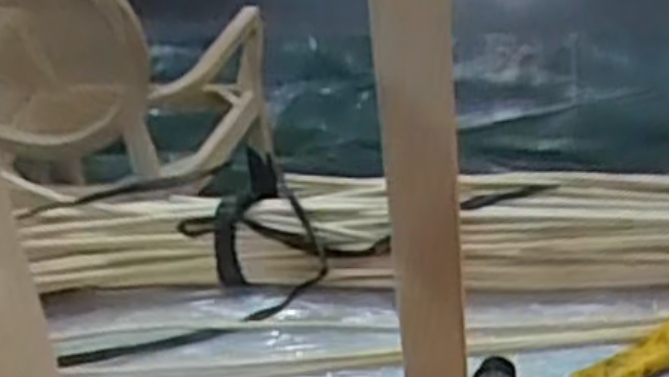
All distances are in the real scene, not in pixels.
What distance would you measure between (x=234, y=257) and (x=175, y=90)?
979 mm

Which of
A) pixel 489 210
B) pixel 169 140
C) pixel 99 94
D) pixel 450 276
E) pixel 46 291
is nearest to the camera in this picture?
pixel 450 276

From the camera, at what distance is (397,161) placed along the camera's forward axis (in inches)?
16.30

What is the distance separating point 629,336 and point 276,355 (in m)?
0.31

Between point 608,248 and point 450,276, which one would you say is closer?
point 450,276

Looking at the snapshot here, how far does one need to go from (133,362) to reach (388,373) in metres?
0.23

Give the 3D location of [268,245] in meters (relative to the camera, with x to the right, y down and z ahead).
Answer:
(-0.061, 0.053, 0.967)

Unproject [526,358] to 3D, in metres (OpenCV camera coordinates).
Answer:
(0.164, 0.145, 0.859)

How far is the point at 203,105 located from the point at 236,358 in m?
1.64

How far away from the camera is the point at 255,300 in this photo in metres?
0.98

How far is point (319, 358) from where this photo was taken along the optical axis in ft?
2.93

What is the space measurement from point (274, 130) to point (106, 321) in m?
1.97

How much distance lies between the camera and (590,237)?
3.024ft

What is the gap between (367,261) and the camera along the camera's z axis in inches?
37.44

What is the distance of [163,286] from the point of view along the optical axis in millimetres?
1010

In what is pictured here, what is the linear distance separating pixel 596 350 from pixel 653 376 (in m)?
0.05

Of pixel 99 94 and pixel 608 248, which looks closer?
pixel 608 248

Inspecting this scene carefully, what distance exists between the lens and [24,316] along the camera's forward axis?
45.9 cm

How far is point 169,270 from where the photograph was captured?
1004 millimetres

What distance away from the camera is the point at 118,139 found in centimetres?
219.7

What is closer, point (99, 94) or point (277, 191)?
point (277, 191)

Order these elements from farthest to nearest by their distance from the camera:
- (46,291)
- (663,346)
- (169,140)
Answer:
(169,140) > (46,291) > (663,346)

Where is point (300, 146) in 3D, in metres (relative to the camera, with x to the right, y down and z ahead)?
(-0.096, -0.119, 2.979)
